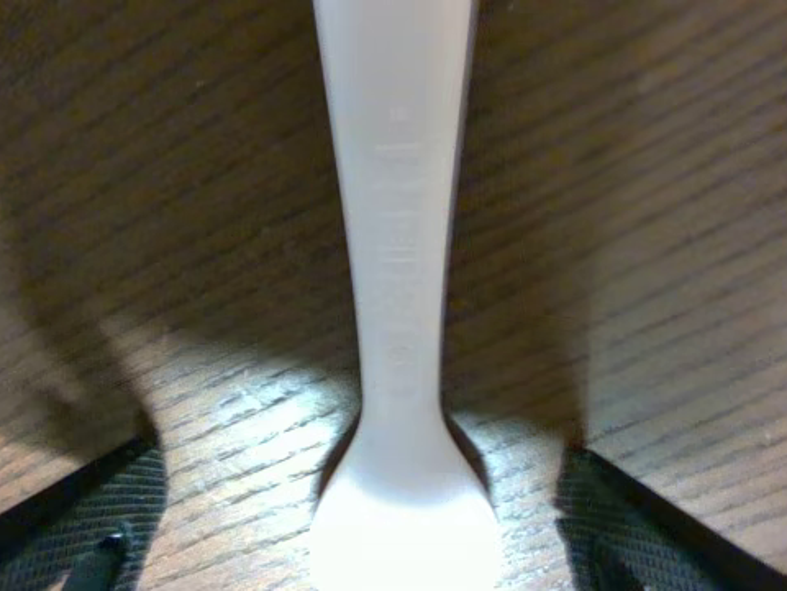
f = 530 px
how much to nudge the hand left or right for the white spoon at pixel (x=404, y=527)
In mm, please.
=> right: 8 mm
